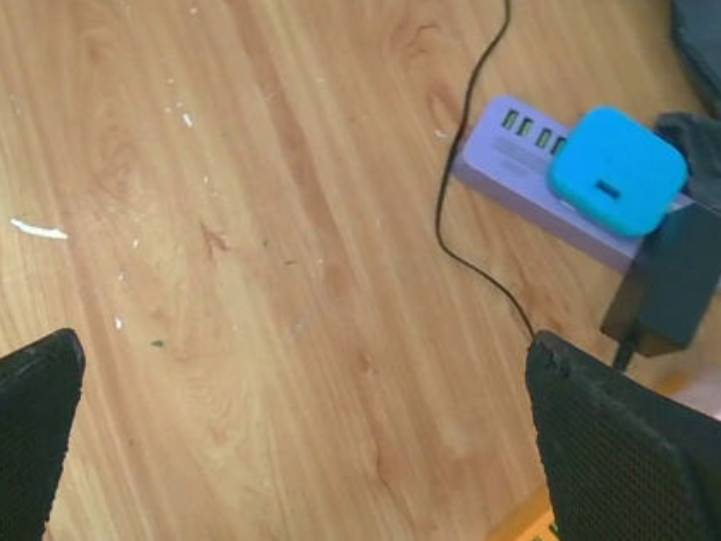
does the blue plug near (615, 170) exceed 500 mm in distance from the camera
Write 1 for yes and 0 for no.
0
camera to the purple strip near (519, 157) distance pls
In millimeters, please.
417 mm
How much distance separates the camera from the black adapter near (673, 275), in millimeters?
369 mm
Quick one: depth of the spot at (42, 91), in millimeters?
429 mm
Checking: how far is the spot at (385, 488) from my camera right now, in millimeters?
414 mm
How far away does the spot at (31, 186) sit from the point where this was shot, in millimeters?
420 mm
